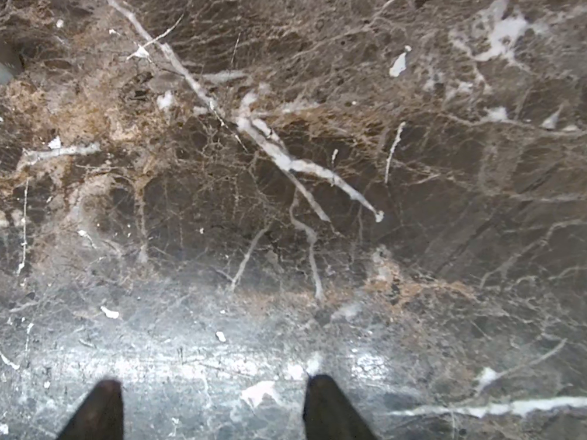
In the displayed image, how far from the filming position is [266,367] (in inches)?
7.94

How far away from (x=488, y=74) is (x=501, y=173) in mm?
43

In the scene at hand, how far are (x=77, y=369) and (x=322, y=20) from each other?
20.4cm

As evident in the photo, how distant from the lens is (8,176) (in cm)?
18.1

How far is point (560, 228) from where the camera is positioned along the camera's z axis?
0.680ft

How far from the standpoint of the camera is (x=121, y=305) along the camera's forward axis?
19.2cm

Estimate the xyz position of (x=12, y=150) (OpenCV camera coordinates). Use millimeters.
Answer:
(-147, -33, 179)

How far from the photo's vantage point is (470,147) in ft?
0.658

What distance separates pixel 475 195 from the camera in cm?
20.3

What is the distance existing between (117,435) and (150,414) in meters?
0.122

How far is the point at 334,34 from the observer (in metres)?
0.190

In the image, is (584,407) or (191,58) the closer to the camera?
(191,58)

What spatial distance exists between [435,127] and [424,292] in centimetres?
7.2

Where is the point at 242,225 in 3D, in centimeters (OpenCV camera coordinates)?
(-2.6, 0.2, 19.4)

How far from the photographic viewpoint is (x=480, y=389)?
0.211 meters

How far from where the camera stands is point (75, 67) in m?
0.179

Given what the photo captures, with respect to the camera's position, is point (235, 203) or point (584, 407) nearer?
point (235, 203)

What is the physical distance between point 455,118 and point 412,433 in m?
0.139

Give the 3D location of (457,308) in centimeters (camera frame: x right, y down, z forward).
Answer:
(7.2, 3.7, 20.7)

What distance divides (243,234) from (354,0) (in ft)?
0.387
